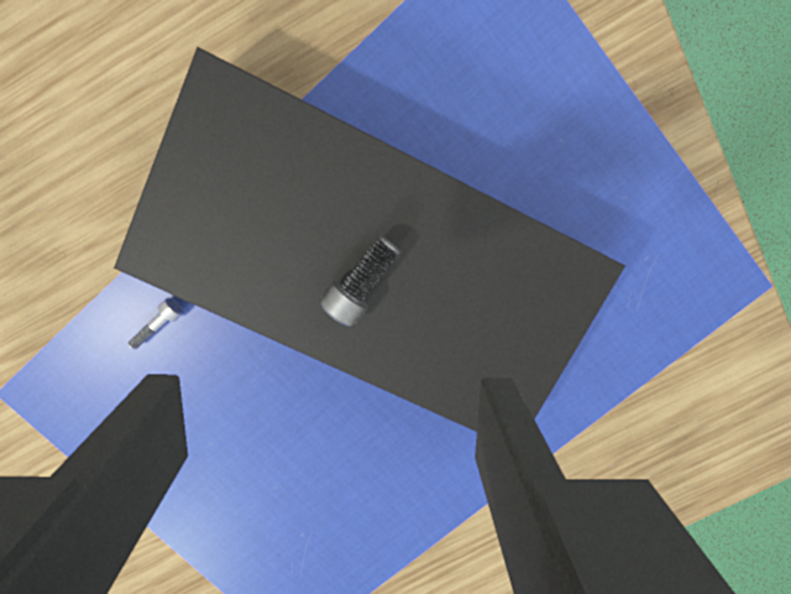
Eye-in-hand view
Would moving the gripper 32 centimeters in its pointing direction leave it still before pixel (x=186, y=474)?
no
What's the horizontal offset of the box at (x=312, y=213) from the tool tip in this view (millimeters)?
left: 18 millimeters
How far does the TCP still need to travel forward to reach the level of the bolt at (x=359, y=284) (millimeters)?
~97 millimeters
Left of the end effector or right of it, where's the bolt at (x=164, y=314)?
left
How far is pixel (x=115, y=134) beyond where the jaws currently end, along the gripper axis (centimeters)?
~15.8 centimeters
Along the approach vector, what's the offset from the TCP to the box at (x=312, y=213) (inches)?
~4.5 inches
